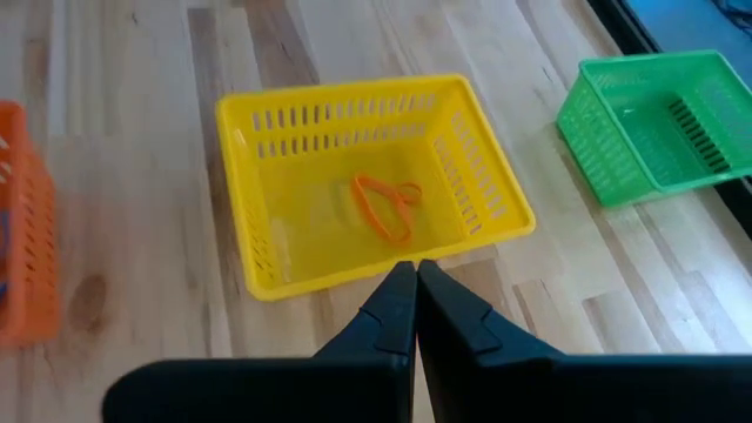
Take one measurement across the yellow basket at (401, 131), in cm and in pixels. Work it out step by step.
Physical span ≈ 15.0 cm
Edge pixels: (232, 201), (499, 150)
Span in pixels = √((499 - 232)² + (201 - 150)²) = 272 px
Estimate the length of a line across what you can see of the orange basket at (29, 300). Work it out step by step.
Physical span ≈ 9.2 cm
Edge pixels: (29, 141), (29, 342)
Span in pixels = 342 - 141 = 201 px
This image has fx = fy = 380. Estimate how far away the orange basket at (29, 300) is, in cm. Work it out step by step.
Depth = focal length × physical span / span in pixels = 380 × 9.2 / 201 = 17.4 cm
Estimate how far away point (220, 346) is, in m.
0.20
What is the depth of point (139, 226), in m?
0.22
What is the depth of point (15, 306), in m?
0.15
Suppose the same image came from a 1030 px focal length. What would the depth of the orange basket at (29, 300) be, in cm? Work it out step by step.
Depth = focal length × physical span / span in pixels = 1030 × 9.2 / 201 = 47.1 cm
